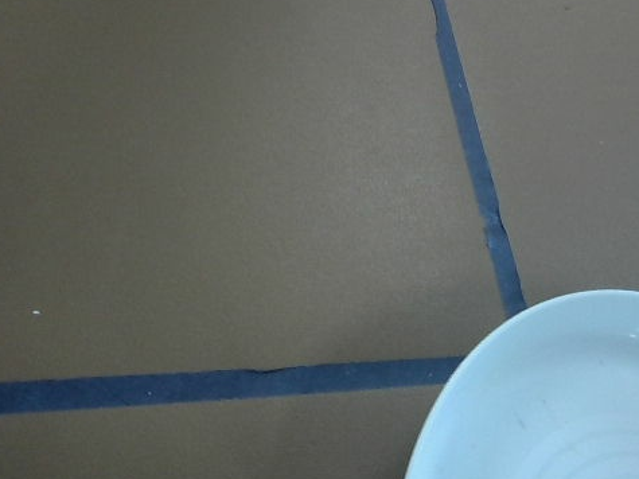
(1) In three-dimensional space, how far apart are the spot at pixel column 46, row 191 and the spot at pixel column 464, row 456? [inches]
Solution: 6.6 in
(2) In three-dimensional space, how far apart are the spot at pixel column 386, row 432 and the spot at pixel column 203, row 417? [inches]
Solution: 2.4 in
(3) In three-dimensional space, how far apart are the spot at pixel column 252, row 446 and the spot at pixel column 530, row 180? [inches]
Solution: 6.3 in
(4) Is the spot at pixel column 252, row 446 at a shallower depth than the spot at pixel column 530, row 180? Write 1 for yes and 0 for no.
Solution: 1
(5) How much further away from here is the spot at pixel column 46, row 191 than the spot at pixel column 464, row 456? [inches]
Solution: The spot at pixel column 46, row 191 is farther by 1.5 in.
(6) 6 in — is the spot at pixel column 108, row 312 closer than that to the camera? Write 1 for yes and 0 for no.
Solution: 0
(7) What's the z-distance of the spot at pixel column 203, row 417 from the camera? [inches]
Solution: It's roughly 7.8 in from the lens.
